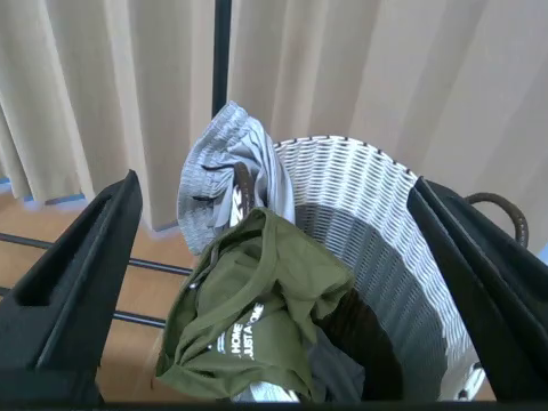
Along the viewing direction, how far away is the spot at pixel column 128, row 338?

73.5cm

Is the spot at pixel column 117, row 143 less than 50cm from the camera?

No

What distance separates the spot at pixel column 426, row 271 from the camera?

53.7cm

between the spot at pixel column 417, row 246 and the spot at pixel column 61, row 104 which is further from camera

The spot at pixel column 61, row 104

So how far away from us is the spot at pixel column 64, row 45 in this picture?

71.9cm

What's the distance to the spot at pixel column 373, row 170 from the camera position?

62.0cm

